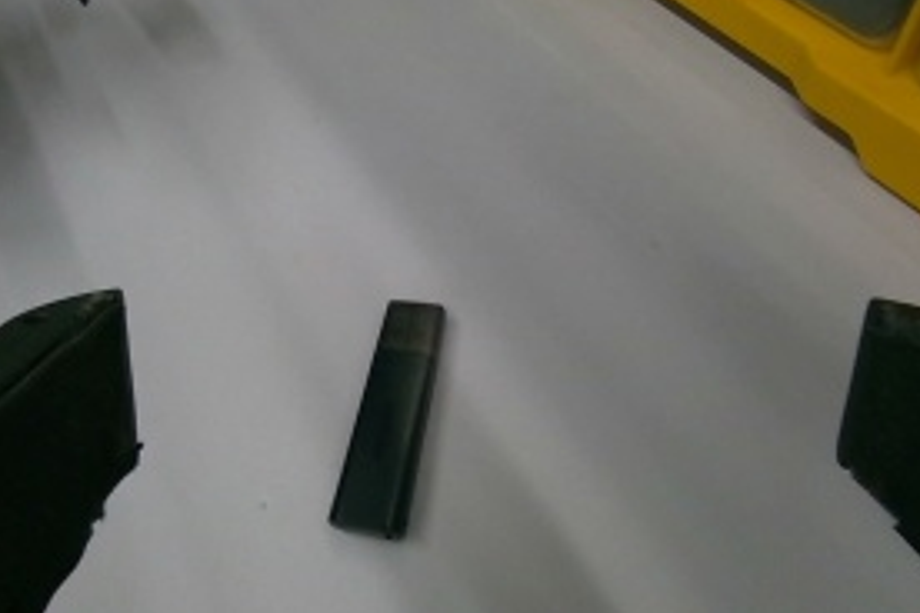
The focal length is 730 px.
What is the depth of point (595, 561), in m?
0.161
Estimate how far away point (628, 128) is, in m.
0.231
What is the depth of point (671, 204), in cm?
21.2
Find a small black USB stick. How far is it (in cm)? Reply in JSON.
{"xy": [385, 441], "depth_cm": 17.6}
